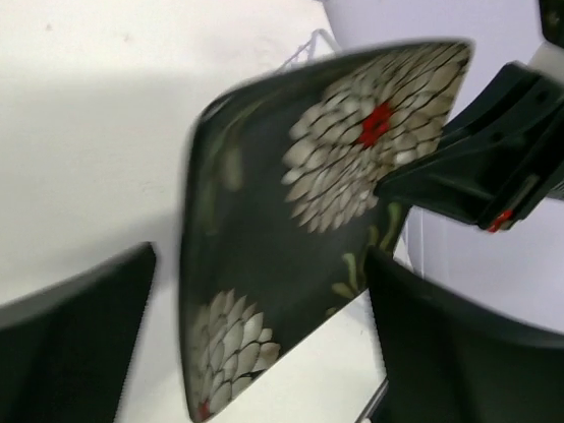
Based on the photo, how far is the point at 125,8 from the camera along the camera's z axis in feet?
1.402

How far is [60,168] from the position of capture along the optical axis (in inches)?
13.10

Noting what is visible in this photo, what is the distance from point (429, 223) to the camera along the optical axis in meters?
0.852

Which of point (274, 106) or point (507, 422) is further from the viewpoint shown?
point (274, 106)

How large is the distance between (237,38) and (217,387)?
0.501 metres

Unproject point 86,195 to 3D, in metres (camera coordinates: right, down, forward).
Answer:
(-0.172, -0.014, 0.345)

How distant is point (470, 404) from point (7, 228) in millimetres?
326

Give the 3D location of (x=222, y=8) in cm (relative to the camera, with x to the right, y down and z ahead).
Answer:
(-8.6, -29.5, 56.7)

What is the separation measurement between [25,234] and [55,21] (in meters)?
0.204

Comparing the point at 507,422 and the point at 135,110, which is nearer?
the point at 507,422

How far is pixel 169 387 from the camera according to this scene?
14.37 inches

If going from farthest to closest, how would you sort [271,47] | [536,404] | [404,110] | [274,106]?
[271,47] > [404,110] > [274,106] > [536,404]

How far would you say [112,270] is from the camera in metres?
0.114

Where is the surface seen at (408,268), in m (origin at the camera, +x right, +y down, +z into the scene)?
(0.037, 0.017, 0.118)

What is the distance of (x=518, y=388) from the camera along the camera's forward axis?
57mm

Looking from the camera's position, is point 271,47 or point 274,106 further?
point 271,47

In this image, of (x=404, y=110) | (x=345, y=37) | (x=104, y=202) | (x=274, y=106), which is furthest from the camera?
(x=345, y=37)

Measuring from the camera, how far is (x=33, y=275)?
298mm

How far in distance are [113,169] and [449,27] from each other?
2.186 feet

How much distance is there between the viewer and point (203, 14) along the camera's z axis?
1.740 feet

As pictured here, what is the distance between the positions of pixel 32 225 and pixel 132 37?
23.8cm

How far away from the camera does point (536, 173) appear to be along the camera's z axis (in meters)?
0.252

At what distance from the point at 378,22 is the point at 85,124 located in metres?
0.650
